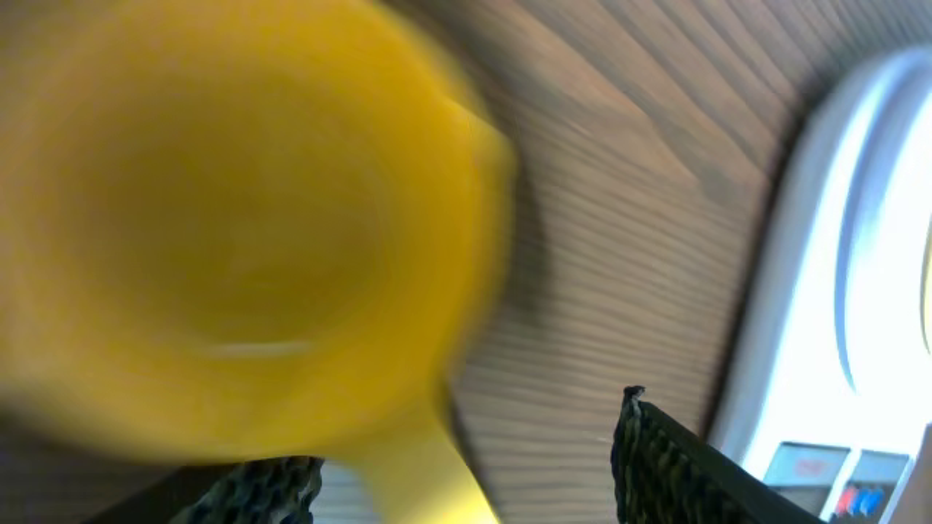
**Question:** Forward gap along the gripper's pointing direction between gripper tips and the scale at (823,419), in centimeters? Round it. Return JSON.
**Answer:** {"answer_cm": 6}

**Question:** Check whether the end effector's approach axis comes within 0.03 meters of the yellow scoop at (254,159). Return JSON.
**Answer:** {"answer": false}

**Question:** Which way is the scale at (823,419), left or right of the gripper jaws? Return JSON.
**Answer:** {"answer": "right"}

